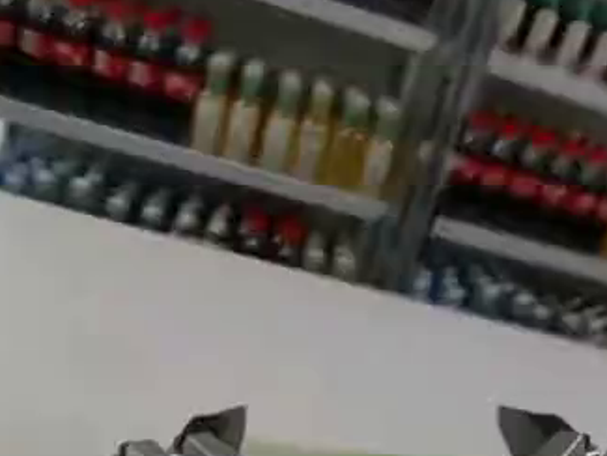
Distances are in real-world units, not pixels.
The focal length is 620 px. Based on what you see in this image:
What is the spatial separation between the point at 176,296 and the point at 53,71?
0.94 m

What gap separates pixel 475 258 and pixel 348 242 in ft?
1.19

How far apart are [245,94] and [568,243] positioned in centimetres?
80.3

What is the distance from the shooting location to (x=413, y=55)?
5.004ft

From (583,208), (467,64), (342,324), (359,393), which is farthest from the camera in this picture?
(583,208)

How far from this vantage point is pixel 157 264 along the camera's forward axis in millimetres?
544

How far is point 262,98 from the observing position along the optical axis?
51.84 inches

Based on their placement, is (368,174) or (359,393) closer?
(359,393)

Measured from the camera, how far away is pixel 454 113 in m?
1.18

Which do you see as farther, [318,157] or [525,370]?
[318,157]

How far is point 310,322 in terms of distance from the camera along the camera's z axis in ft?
1.70

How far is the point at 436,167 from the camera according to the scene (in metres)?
1.21

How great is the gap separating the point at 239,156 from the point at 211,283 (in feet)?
2.63

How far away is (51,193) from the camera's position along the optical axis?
1.31 m

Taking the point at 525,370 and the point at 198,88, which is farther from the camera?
the point at 198,88

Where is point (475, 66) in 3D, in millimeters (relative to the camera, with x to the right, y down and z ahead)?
(329, -307, 1177)

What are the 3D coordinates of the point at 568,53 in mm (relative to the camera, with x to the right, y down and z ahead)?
(567, -372, 1306)

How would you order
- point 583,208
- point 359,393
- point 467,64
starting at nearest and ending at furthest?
1. point 359,393
2. point 467,64
3. point 583,208

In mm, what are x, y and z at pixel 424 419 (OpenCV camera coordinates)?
(86, 134, 421)

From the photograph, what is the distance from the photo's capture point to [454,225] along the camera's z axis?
1324mm

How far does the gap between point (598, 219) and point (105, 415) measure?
4.301 feet

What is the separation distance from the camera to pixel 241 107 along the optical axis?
4.236 feet

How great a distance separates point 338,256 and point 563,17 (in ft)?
2.31
